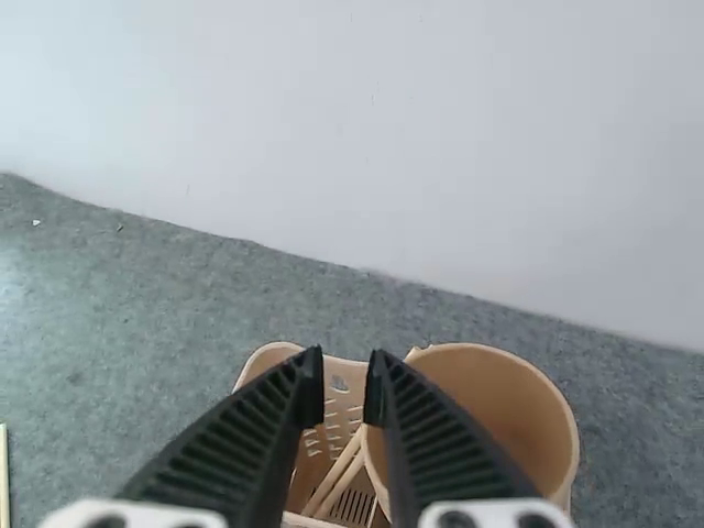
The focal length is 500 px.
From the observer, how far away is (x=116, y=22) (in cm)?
39.2

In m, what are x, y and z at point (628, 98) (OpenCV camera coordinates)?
(0.181, -0.103, 0.323)

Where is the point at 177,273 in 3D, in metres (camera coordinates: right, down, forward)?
(-0.168, 0.015, 0.494)

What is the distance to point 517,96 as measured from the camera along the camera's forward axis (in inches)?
13.51

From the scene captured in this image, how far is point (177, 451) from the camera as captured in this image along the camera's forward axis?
8.8 cm

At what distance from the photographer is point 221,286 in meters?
0.477

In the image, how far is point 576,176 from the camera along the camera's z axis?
371 mm

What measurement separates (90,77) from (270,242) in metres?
0.222

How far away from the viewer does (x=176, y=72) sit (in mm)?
412

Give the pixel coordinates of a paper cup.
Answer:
(495, 417)

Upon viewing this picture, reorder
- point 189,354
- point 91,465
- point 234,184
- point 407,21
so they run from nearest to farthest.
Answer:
point 407,21
point 91,465
point 189,354
point 234,184

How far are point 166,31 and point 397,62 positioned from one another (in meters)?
0.181

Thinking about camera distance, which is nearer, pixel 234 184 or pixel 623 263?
pixel 623 263

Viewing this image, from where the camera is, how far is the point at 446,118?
371 mm

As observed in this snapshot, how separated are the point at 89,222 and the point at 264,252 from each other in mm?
210

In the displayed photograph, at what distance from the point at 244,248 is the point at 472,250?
224 mm

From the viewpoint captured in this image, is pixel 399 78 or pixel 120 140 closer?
pixel 399 78

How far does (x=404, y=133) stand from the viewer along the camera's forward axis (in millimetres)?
391
